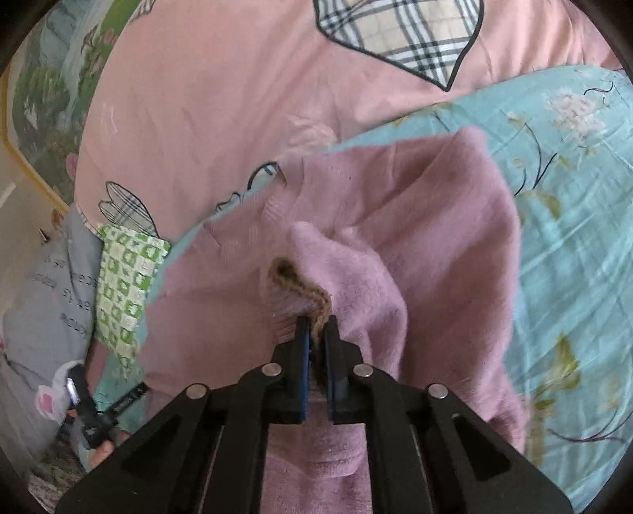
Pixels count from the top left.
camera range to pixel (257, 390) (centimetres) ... 6.5
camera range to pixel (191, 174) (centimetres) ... 30.6
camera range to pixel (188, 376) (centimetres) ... 22.8
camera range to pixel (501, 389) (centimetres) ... 8.6
